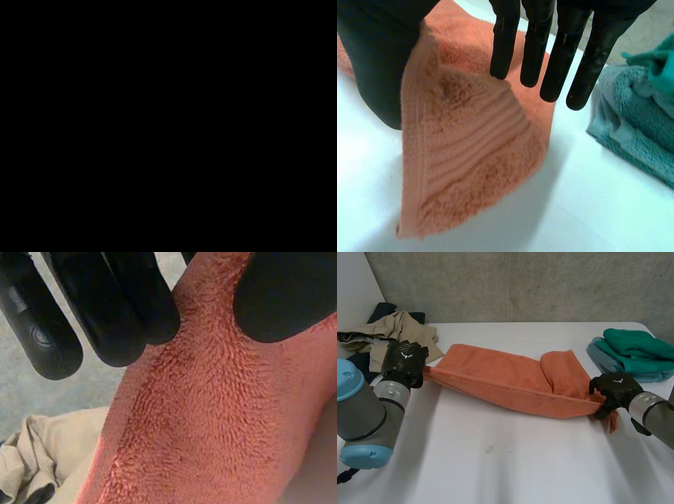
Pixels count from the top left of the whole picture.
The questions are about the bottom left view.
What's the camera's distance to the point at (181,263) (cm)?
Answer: 64.6 cm
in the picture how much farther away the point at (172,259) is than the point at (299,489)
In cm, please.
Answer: 37.1 cm
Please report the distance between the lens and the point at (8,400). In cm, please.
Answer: 64.2 cm
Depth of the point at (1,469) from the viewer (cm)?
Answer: 41.9 cm
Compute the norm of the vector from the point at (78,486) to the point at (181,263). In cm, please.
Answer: 42.4 cm
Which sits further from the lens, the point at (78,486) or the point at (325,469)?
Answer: the point at (78,486)
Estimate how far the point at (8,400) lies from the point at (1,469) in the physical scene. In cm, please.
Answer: 24.4 cm
